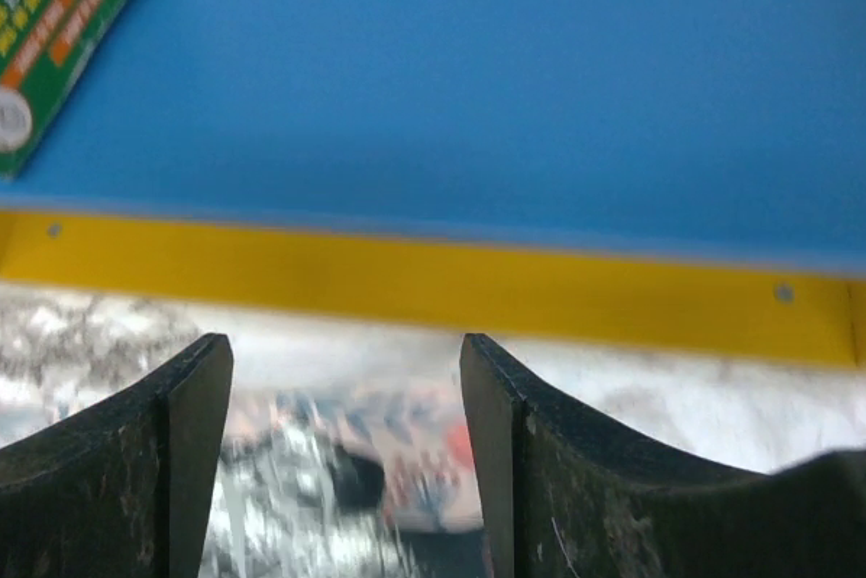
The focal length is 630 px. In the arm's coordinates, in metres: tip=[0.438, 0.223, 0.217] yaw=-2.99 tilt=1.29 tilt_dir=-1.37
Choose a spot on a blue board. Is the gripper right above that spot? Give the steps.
Blue board: pixel (675, 90)
Spot straight below the gripper: (382, 401)
Gap right in the image: about 0.109 m
Gap up in the image: about 0.104 m
Image right, in the arm's axes = (cos(yaw), sin(yaw)) = (cos(-2.99), sin(-2.99)) = (-0.989, -0.151)
Image up, in the arm's axes = (-sin(yaw), cos(yaw)) = (0.151, -0.989)
Move = gap right * image right + gap up * image up = 0.109 * (-0.989, -0.151) + 0.104 * (0.151, -0.989) = (-0.092, -0.119) m
Target = tip + move = (0.438, 0.223) + (-0.092, -0.119) = (0.346, 0.104) m
Distance to move = sqrt((-0.092)^2 + (-0.119)^2) = 0.150 m
Lined up (within 0.02 m)? 0.150 >= 0.02, so no
